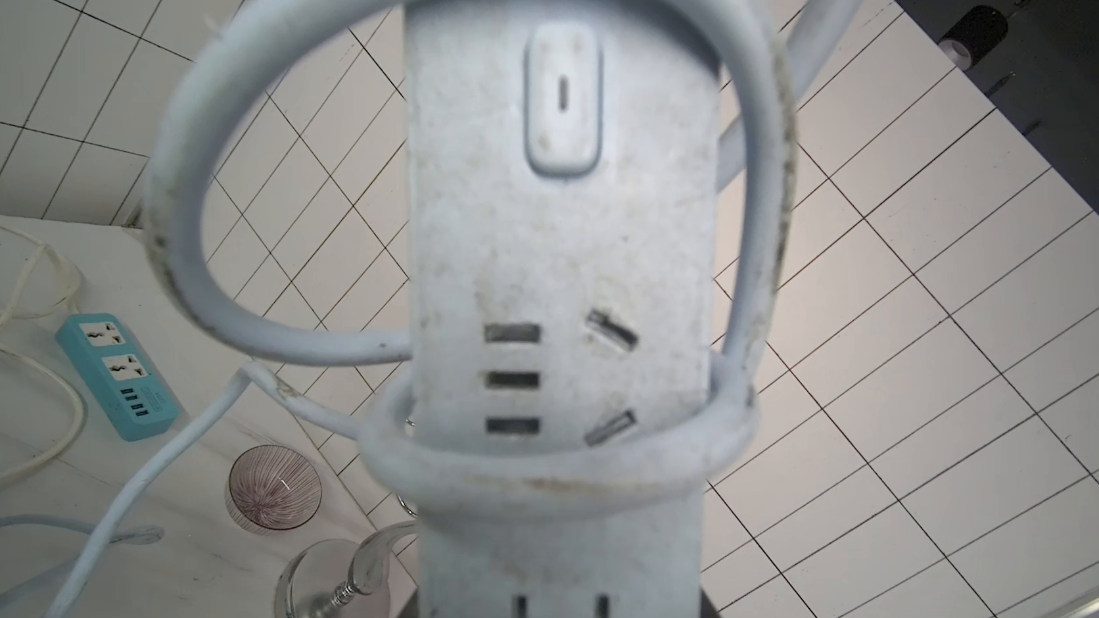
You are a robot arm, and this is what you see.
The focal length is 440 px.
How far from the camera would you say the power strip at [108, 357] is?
52.4 centimeters
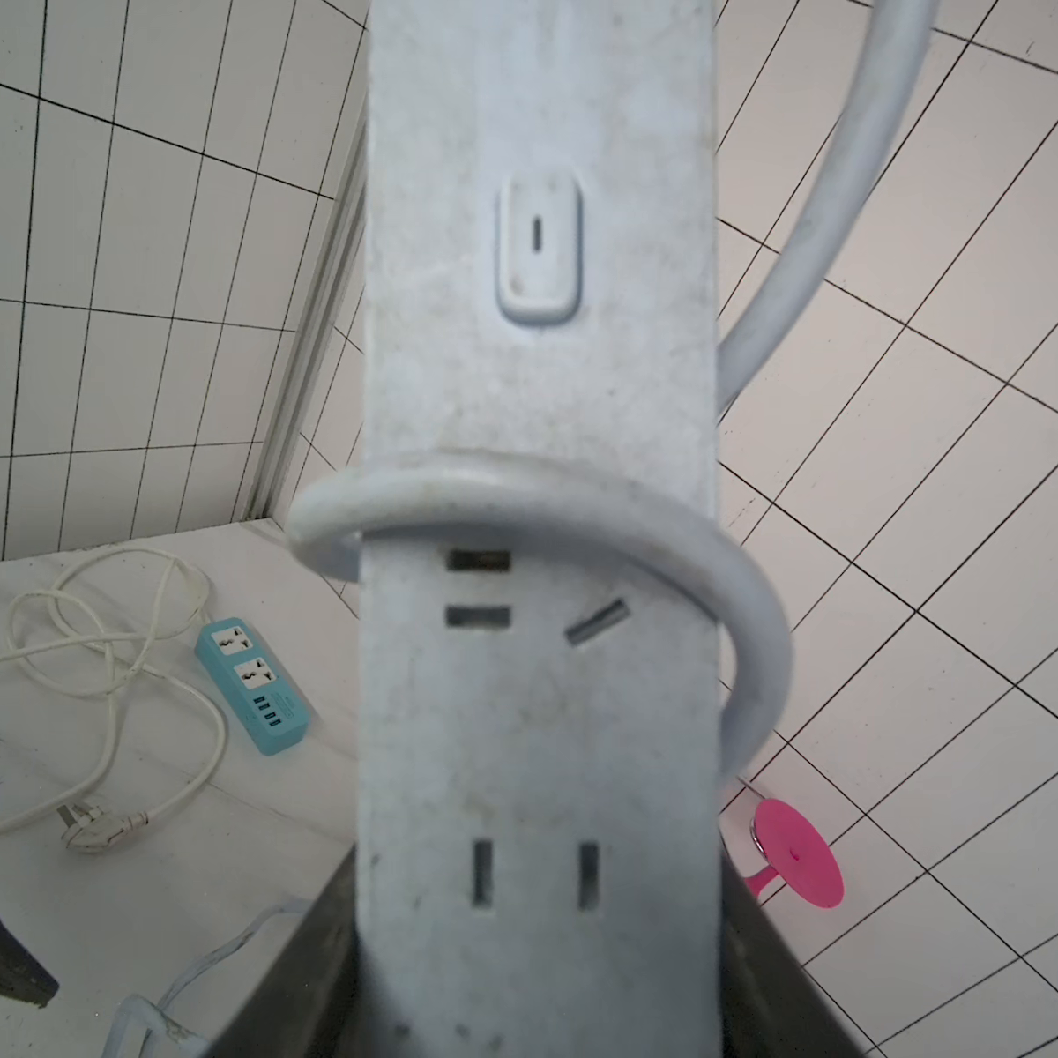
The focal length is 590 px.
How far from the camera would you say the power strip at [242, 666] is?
64.4 centimeters
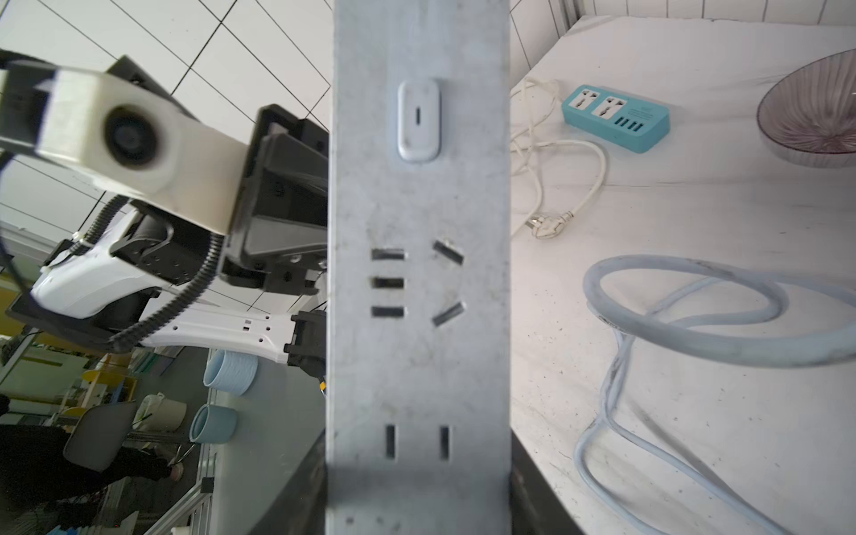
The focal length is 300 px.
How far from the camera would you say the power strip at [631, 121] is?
41.2 centimeters
